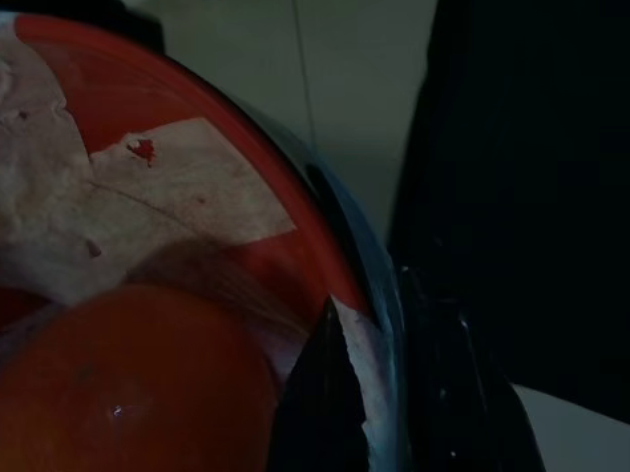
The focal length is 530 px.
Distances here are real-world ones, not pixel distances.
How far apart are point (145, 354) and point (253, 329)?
2.9 centimetres

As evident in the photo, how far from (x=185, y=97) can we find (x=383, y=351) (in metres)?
0.05

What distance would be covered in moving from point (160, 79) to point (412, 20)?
0.77 metres

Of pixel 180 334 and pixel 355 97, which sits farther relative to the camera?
pixel 355 97

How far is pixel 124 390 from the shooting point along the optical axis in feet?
0.36

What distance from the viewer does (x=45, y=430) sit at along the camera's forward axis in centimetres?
10.8

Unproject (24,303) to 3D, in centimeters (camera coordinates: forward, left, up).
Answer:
(16.9, 9.0, -2.1)

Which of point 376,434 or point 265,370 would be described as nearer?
point 376,434

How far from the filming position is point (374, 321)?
0.08 m

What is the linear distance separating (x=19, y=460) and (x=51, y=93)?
0.252 feet

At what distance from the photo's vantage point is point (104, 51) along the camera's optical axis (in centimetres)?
9.7

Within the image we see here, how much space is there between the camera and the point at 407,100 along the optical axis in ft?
2.59

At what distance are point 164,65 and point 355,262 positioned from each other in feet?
0.16

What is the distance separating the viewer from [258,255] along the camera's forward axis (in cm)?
13.9

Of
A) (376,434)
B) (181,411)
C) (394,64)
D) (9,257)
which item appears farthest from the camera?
(394,64)

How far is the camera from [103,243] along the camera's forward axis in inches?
6.10

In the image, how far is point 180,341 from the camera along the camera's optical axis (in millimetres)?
120

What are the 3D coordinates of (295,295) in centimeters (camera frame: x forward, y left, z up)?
(13.1, 0.5, -1.5)

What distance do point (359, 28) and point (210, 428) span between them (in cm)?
80.9

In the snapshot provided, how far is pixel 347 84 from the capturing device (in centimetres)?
84.0

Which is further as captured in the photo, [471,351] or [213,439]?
[213,439]

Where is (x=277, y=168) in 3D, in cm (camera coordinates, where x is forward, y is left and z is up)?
(8.6, 0.6, 1.1)

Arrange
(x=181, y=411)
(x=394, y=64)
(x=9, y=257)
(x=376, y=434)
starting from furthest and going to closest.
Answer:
(x=394, y=64)
(x=9, y=257)
(x=181, y=411)
(x=376, y=434)
